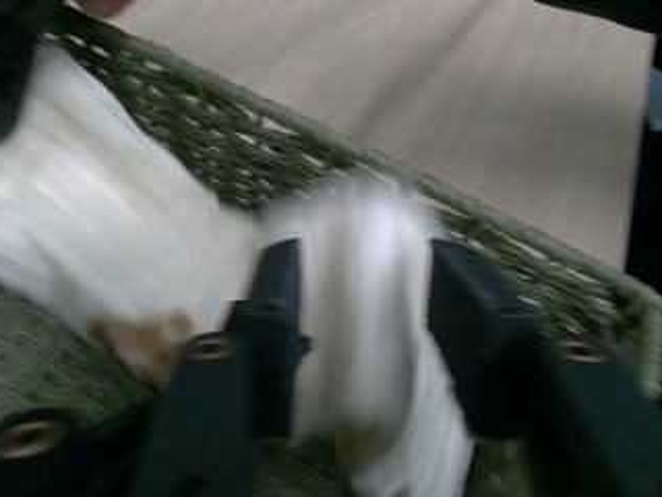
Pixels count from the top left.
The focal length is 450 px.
* **basket wall (x, y):** [303, 156]
